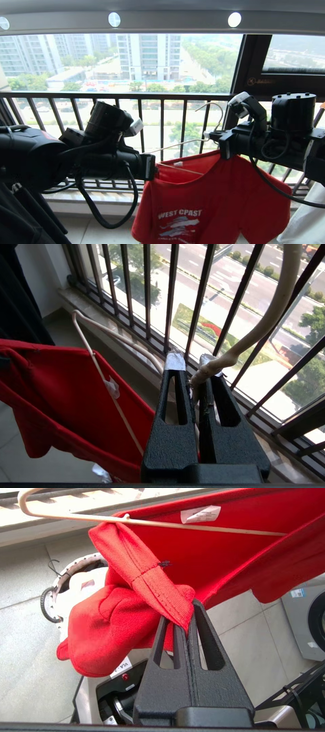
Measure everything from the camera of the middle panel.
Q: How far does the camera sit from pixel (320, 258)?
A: 46.7 centimetres
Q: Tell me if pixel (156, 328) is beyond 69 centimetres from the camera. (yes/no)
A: yes
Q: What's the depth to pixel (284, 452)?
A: 90.6 centimetres
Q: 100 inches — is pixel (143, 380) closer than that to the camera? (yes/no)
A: yes
